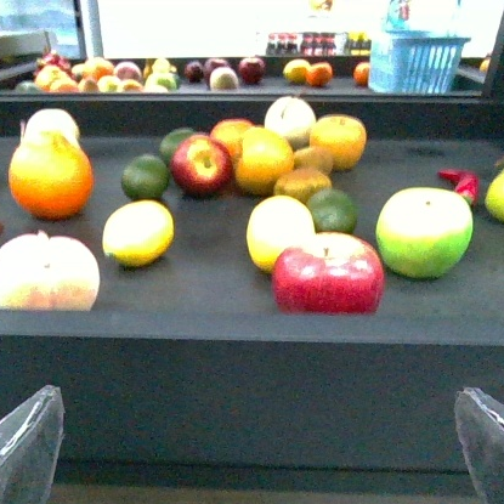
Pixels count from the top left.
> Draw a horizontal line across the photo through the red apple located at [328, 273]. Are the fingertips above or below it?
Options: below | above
below
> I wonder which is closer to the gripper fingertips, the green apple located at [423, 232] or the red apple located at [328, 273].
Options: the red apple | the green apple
the red apple
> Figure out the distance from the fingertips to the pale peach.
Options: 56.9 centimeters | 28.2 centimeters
28.2 centimeters
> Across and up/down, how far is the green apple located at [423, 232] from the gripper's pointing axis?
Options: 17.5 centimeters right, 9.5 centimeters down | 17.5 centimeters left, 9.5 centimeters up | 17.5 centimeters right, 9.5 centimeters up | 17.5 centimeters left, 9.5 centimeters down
17.5 centimeters right, 9.5 centimeters down
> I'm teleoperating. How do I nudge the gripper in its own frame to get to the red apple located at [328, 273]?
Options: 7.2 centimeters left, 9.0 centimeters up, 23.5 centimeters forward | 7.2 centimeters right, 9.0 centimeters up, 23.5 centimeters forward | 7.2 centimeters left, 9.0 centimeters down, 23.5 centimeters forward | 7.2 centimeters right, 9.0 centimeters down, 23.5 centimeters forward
7.2 centimeters right, 9.0 centimeters down, 23.5 centimeters forward
